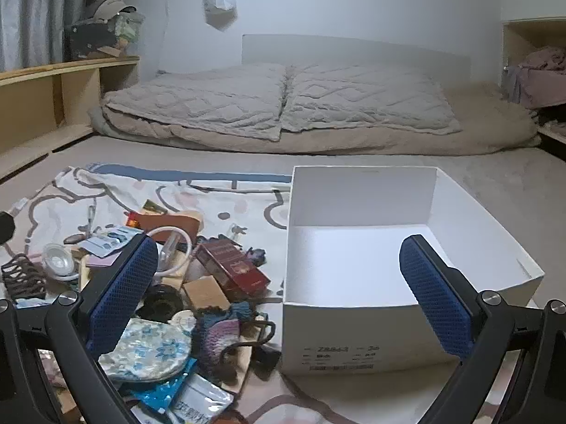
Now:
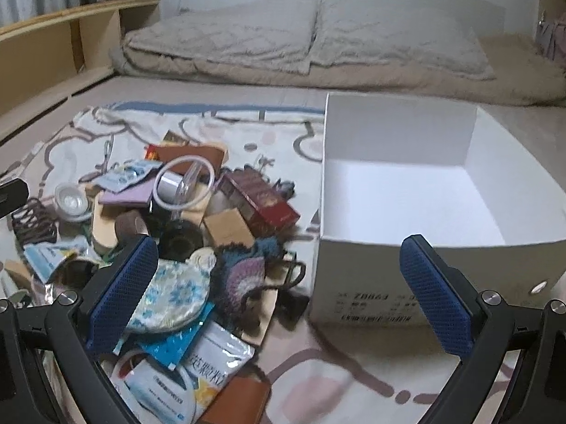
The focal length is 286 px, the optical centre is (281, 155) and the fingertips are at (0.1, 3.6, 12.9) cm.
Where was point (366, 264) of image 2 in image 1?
[323, 323]
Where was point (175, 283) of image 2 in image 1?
[160, 341]
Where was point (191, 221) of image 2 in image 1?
[172, 286]
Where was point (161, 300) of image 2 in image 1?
[149, 355]
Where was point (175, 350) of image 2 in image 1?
[164, 397]
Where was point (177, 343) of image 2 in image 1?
[165, 391]
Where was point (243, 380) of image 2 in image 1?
[225, 422]
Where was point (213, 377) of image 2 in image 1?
[198, 419]
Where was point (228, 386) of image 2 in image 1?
out of view
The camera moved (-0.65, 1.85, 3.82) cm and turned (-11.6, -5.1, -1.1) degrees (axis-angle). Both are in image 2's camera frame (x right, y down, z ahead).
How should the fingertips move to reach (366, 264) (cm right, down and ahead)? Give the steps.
Same point in image 1: (323, 323)
Lens distortion: significant, but it mostly cancels in the depth
Without the rotation = (323, 323) rotated by (11.6, 5.1, 1.1) degrees = (342, 255)
Parallax in x = 342 - 366 = -24 px
Pixels from centre = 342 - 281 = 61 px
Depth = (focal length · move right - pixels from centre · move ahead) / parallax = (286 · (-0.65) - 61 · 3.82) / (-24) = (-185.9 - 233.02) / (-24) = -418.92 / (-24) = 17.5 cm
Right of the camera ≈ 5.7 cm
Down from the camera ≈ 7.3 cm
Offset = (right, down, depth) - fingertips = (5.7, 7.3, 17.5) - (0.1, 3.6, 12.9) = (5.6, 3.7, 4.6) cm
Between the fingers? no
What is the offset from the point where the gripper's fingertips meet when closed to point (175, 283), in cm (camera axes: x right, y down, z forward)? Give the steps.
Same point in image 1: (160, 341)
Lens distortion: too large to triangulate
Depth by eye ≈ 21.2 cm
Right of the camera ≈ -8.9 cm
Down from the camera ≈ 10.8 cm
Offset = (right, down, depth) - fingertips = (-8.9, 10.8, 21.2) - (0.1, 3.6, 12.9) = (-9.0, 7.2, 8.3) cm
Between the fingers? no
